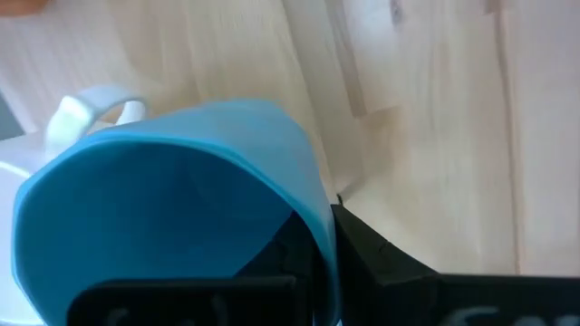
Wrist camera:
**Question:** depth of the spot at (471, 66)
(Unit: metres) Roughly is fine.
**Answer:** 0.22 m

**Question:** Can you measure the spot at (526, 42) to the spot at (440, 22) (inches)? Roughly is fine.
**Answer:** 3 in

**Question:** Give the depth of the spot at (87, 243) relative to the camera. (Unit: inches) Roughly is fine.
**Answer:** 4 in

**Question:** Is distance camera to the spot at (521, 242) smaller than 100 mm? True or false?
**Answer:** False

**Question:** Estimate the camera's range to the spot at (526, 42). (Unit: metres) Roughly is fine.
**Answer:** 0.22 m

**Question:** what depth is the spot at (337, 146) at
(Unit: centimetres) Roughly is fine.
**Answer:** 25 cm

